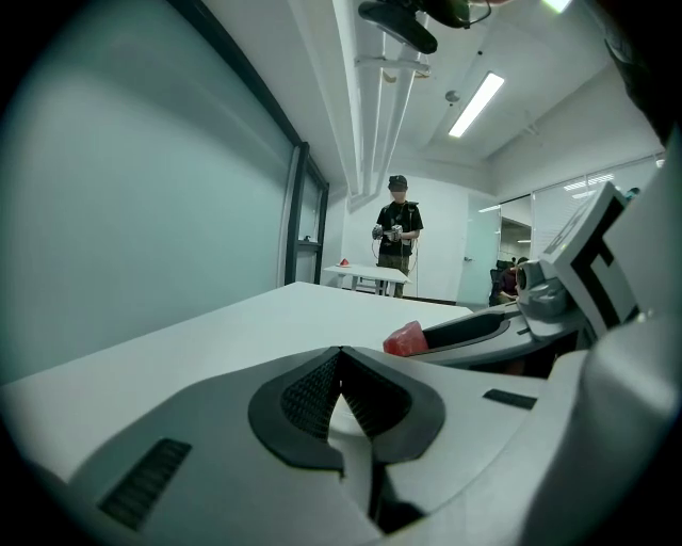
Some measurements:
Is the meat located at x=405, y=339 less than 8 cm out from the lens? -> no
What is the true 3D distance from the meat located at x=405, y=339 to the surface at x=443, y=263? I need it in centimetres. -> ~347 cm
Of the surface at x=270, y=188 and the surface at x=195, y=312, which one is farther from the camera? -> the surface at x=270, y=188
